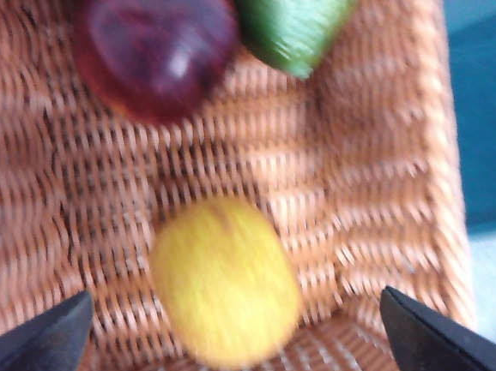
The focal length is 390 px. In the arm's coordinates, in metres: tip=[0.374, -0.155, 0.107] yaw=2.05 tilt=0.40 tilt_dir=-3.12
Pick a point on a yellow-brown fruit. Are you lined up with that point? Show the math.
Yellow-brown fruit: at (224, 282)
Where the gripper would land: (228, 283)
Offset right in the picture ~ -0.002 m
Offset up in the picture ~ 0.001 m
Picture right, in the arm's axes = (cos(yaw), sin(yaw)) = (cos(2.05), sin(2.05)) = (-0.461, 0.887)
Picture up, in the arm's axes = (-sin(yaw), cos(yaw)) = (-0.887, -0.461)
Move = offset right * picture right + offset up * picture up = -0.002 * (-0.461, 0.887) + 0.001 * (-0.887, -0.461) = (0.000, -0.002) m
New position = tip + move = (0.374, -0.155) + (0.000, -0.002) = (0.374, -0.157) m
Length of the move = sqrt(0.000**2 + (-0.002)**2) = 0.002 m
Lined up (within 0.02 m)? 0.002 < 0.02, so yes
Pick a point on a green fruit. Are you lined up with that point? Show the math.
Green fruit: at (293, 30)
Where the gripper would land: (228, 283)
Offset right in the picture ~ 0.026 m
Offset up in the picture ~ 0.097 m
Picture right, in the arm's axes = (cos(yaw), sin(yaw)) = (cos(2.05), sin(2.05)) = (-0.461, 0.887)
Picture up, in the arm's axes = (-sin(yaw), cos(yaw)) = (-0.887, -0.461)
Move = offset right * picture right + offset up * picture up = 0.026 * (-0.461, 0.887) + 0.097 * (-0.887, -0.461) = (-0.098, -0.022) m
New position = tip + move = (0.374, -0.155) + (-0.098, -0.022) = (0.276, -0.177) m
Length of the move = sqrt((-0.098)**2 + (-0.022)**2) = 0.100 m
Lined up (within 0.02 m)? 0.100 >= 0.02, so no
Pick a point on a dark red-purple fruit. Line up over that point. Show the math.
Dark red-purple fruit: at (157, 52)
Where the gripper would land: (228, 283)
Offset right in the picture ~ -0.026 m
Offset up in the picture ~ 0.081 m
Picture right, in the arm's axes = (cos(yaw), sin(yaw)) = (cos(2.05), sin(2.05)) = (-0.461, 0.887)
Picture up, in the arm's axes = (-sin(yaw), cos(yaw)) = (-0.887, -0.461)
Move = offset right * picture right + offset up * picture up = -0.026 * (-0.461, 0.887) + 0.081 * (-0.887, -0.461) = (-0.060, -0.060) m
New position = tip + move = (0.374, -0.155) + (-0.060, -0.060) = (0.314, -0.215) m
Length of the move = sqrt((-0.060)**2 + (-0.060)**2) = 0.085 m
Already lined up (within 0.02 m)? 0.085 >= 0.02, so no
